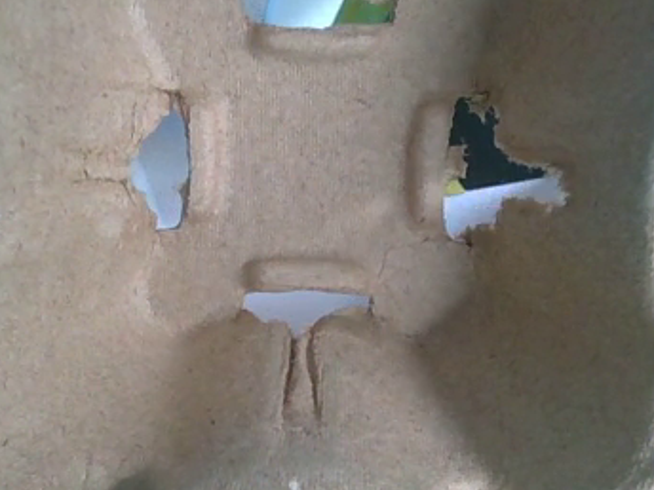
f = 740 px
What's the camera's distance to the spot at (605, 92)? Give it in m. 0.09 meters
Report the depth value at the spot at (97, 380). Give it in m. 0.10 meters
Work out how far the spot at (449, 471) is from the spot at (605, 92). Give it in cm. 5 centimeters
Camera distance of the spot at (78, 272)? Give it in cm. 10 centimeters
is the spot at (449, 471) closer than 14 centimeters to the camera Yes
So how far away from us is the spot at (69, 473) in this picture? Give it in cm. 9 centimeters
